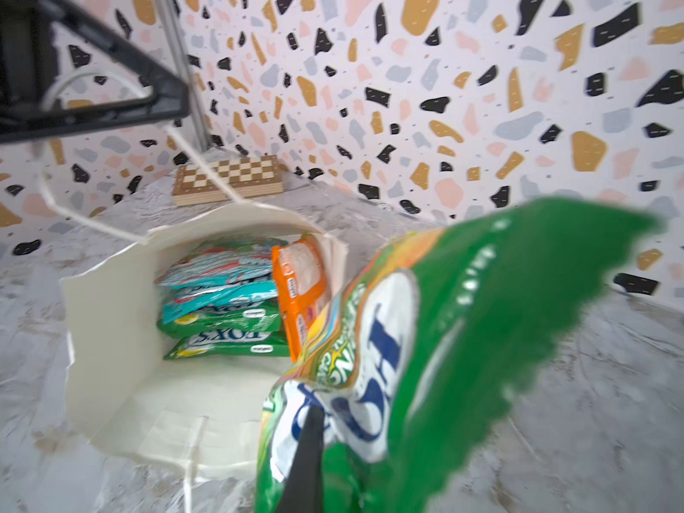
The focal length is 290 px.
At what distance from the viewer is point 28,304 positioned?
442 mm

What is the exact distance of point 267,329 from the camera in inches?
12.10

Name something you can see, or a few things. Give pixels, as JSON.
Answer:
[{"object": "wooden chessboard box", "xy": [227, 177]}, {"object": "bag", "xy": [110, 319]}]

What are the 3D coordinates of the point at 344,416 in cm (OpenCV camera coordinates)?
(0.0, 4.5, 8.7)

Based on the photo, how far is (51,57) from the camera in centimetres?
11.8

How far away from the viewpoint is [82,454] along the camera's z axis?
1.029ft

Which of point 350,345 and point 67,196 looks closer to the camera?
point 350,345

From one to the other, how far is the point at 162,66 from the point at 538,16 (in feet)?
1.57

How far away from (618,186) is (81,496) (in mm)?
783

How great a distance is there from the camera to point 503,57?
1.410 feet

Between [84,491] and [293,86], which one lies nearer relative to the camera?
[84,491]

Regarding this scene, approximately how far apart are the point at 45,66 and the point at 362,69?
0.51 metres

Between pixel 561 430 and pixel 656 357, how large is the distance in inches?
7.97

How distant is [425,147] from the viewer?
0.56 meters

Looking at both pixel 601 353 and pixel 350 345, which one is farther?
pixel 601 353

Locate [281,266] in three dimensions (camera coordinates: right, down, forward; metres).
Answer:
(-0.056, 0.009, 0.261)

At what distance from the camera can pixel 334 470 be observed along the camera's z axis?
6.7 cm

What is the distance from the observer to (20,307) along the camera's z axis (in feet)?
1.43
